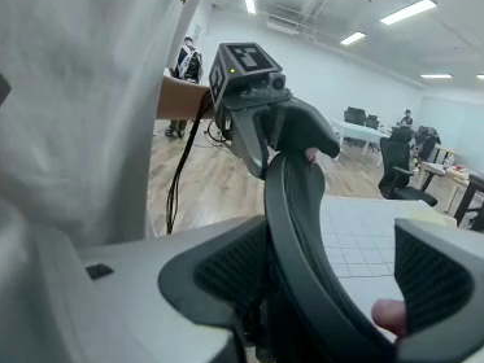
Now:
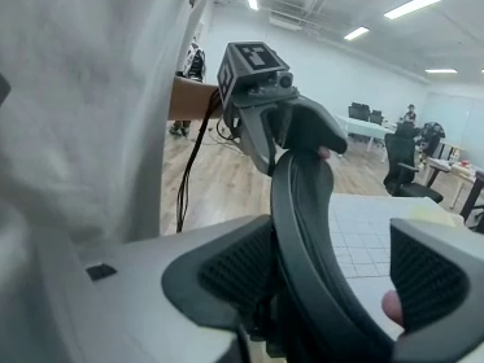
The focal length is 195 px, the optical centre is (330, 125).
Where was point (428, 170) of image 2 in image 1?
[423, 174]
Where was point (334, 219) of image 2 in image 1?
[327, 221]
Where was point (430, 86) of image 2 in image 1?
[425, 91]
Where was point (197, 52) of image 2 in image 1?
[194, 54]
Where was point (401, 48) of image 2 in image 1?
[397, 53]
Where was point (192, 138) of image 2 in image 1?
[186, 139]
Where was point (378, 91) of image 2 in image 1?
[373, 95]
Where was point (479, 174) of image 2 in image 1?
[473, 177]
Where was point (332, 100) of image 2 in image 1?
[328, 105]
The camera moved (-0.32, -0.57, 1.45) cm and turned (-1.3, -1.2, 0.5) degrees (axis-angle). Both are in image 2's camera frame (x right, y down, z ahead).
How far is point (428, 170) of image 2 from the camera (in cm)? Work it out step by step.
In image 1: (423, 174)
Lens distortion: too large to triangulate
Estimated depth ≈ 224.1 cm
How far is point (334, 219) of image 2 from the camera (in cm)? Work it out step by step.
In image 1: (327, 221)
Lens distortion: too large to triangulate
Estimated depth ≈ 69.2 cm
